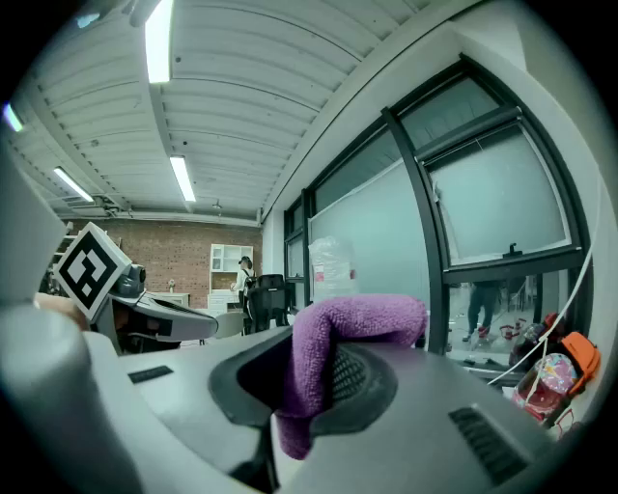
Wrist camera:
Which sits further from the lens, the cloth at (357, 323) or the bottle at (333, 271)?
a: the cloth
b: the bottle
b
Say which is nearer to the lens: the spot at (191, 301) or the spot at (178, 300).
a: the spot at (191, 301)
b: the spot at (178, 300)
b
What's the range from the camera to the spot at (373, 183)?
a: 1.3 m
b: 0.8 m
a
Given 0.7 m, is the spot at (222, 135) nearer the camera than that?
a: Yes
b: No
b
